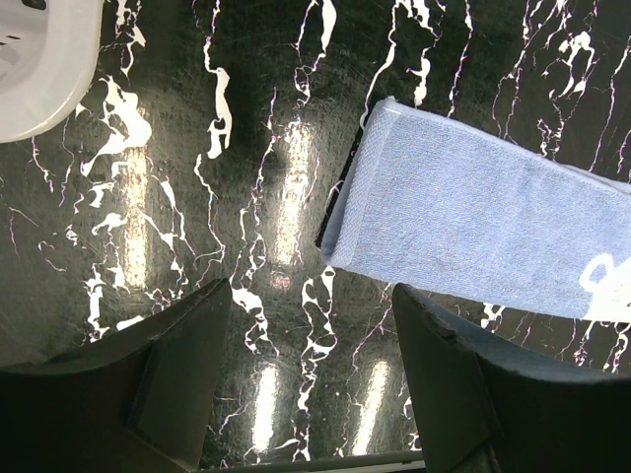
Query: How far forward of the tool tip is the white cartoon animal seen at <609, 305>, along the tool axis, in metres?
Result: 0.108 m
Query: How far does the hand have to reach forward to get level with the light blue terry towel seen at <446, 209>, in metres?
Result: 0.119 m
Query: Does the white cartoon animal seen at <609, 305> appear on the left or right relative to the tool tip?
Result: right
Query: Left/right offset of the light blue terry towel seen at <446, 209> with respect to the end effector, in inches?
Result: 3.8 in right
